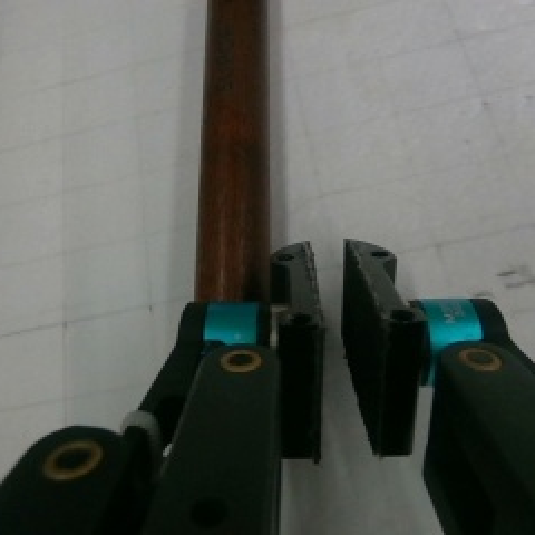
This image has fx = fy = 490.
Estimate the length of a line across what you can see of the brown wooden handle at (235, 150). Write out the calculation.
Real span ≈ 1.5 cm
Edges: (201, 150), (266, 150)
Span in the image = 266 - 201 = 65 px
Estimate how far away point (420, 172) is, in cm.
12.1
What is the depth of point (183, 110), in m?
0.14
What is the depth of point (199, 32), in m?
0.15
